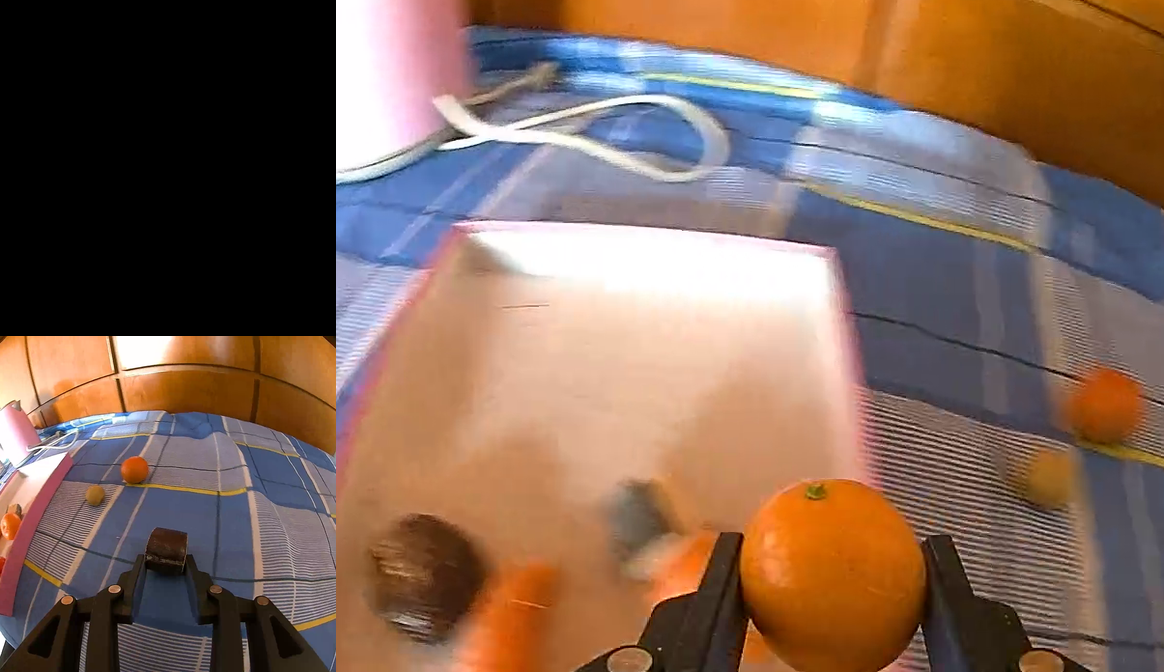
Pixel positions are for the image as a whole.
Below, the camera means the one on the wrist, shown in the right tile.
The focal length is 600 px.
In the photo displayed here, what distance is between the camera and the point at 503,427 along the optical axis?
0.735 ft

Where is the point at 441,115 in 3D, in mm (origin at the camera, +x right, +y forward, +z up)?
(-233, 378, 166)

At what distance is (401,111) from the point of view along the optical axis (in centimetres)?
35.1

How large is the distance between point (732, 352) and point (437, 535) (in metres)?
0.149

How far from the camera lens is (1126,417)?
243 mm

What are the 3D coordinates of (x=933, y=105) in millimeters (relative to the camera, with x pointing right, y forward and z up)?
(153, 475, 205)

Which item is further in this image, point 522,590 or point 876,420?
point 876,420

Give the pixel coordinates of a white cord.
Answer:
(670,173)

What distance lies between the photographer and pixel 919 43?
44.2 cm

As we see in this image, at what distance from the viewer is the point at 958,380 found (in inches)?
11.00

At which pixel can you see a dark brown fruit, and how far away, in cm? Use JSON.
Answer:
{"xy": [422, 576], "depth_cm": 15.3}

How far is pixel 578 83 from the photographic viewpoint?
1.632 ft

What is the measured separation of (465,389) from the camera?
0.235 m

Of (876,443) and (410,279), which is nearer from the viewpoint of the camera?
(876,443)

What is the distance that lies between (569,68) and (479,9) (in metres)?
0.126

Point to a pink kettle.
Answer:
[364, 21]

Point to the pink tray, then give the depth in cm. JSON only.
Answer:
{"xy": [645, 321], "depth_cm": 27.5}

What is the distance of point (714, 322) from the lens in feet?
0.916

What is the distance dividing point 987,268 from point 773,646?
0.308 meters

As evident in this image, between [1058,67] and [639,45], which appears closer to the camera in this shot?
[1058,67]

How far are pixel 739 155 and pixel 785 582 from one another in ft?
1.132
